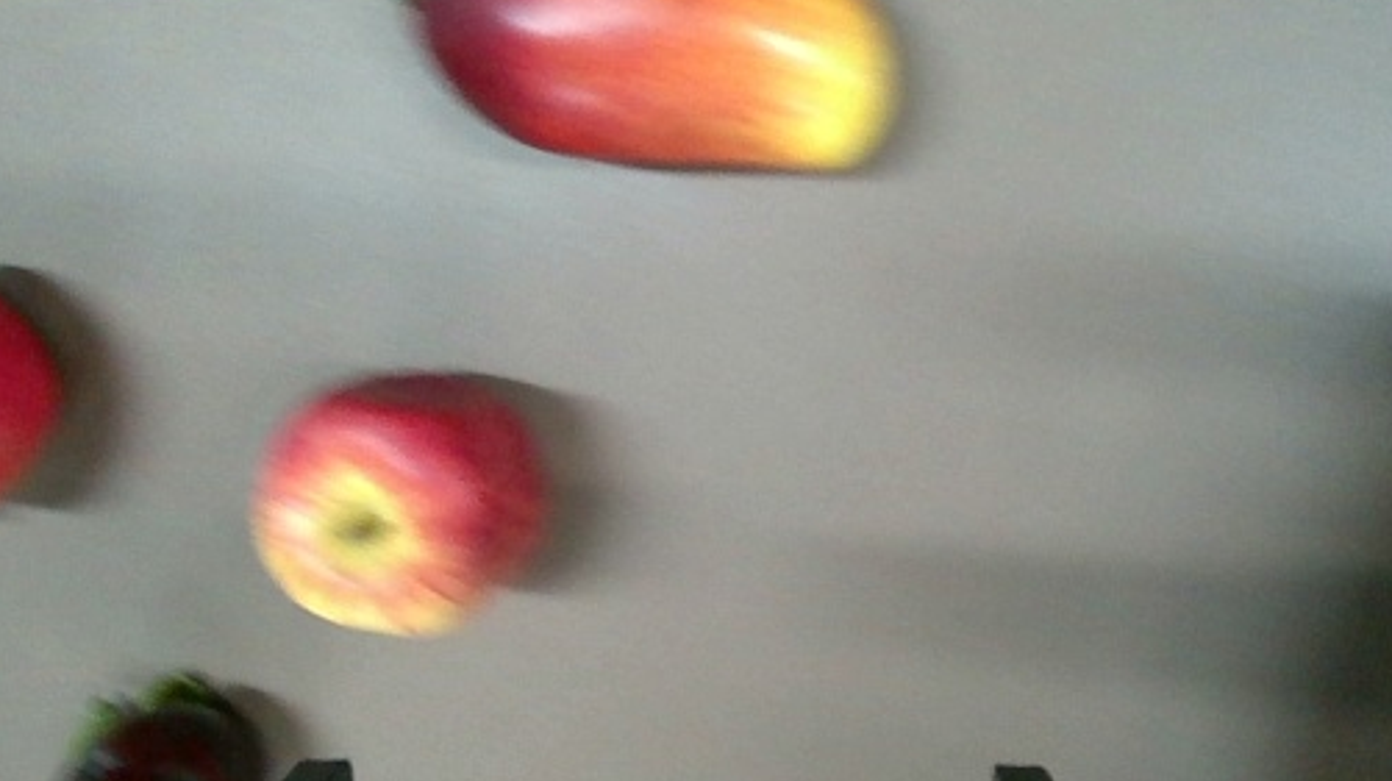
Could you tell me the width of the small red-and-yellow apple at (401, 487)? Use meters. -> ~0.074 meters
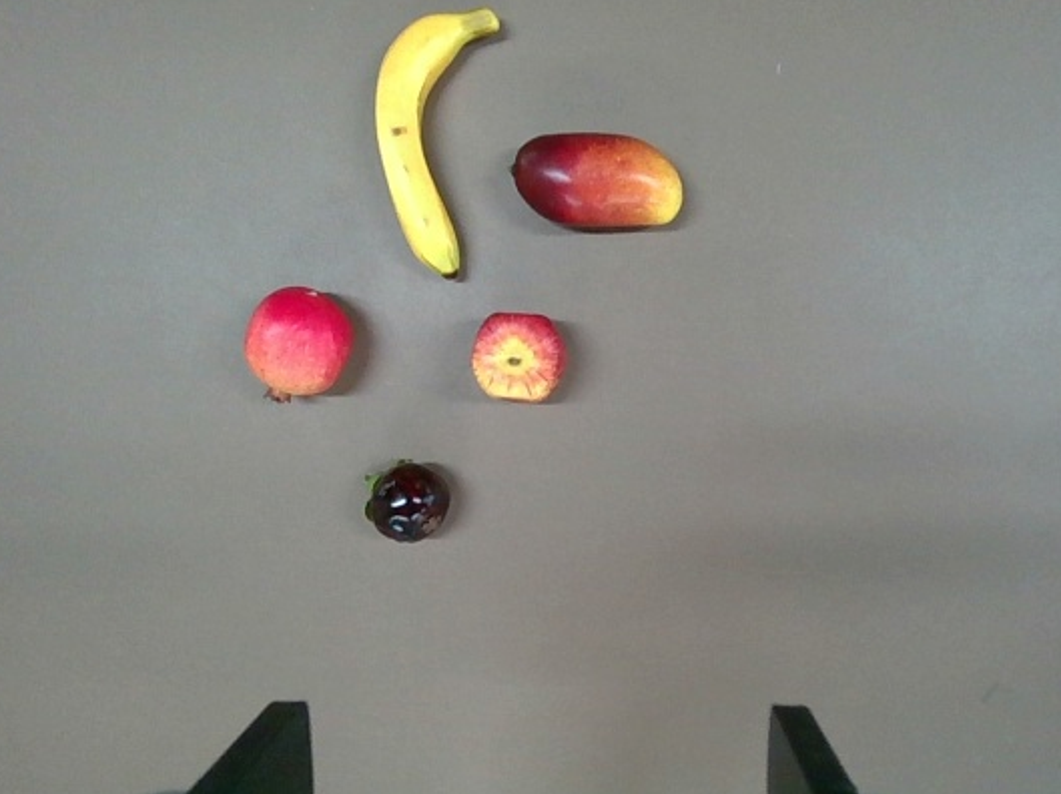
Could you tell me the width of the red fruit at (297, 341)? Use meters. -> ~0.075 meters
